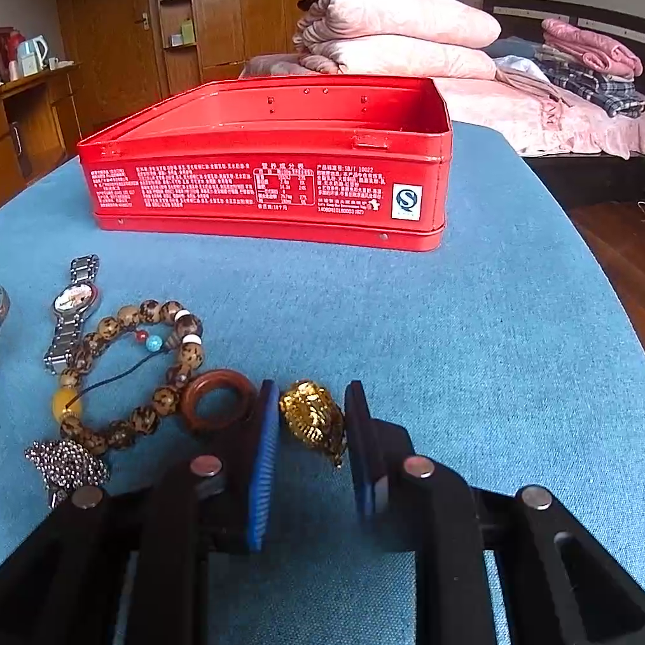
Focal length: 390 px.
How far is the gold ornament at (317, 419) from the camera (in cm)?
11.8
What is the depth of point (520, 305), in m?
0.17
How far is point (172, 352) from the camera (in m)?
0.16
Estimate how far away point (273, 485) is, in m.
0.12
